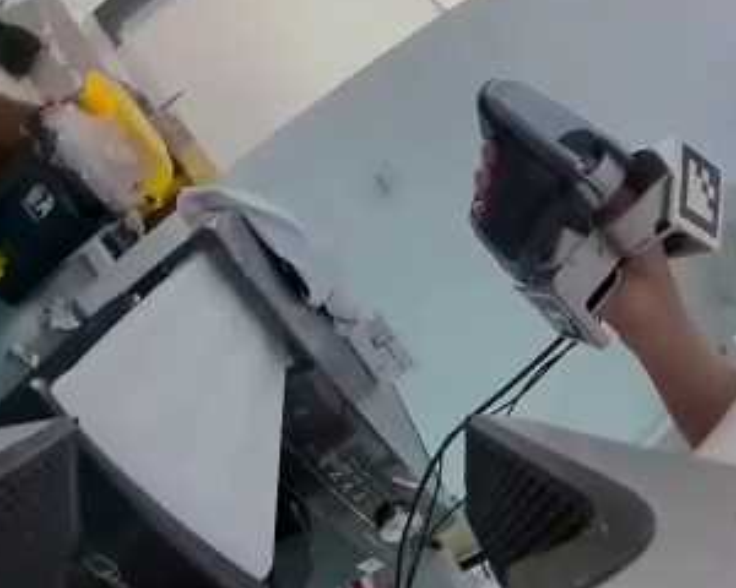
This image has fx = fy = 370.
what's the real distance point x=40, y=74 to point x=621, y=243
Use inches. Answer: The actual distance between point x=40, y=74 and point x=621, y=243 is close to 54.6 inches.
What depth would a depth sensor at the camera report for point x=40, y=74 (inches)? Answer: The estimated depth of point x=40, y=74 from the camera is 28.5 inches.
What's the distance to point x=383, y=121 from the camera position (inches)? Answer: The camera sees point x=383, y=121 at a depth of 46.3 inches.
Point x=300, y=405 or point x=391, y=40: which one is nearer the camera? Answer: For point x=300, y=405 versus point x=391, y=40, closer to the camera is point x=300, y=405.
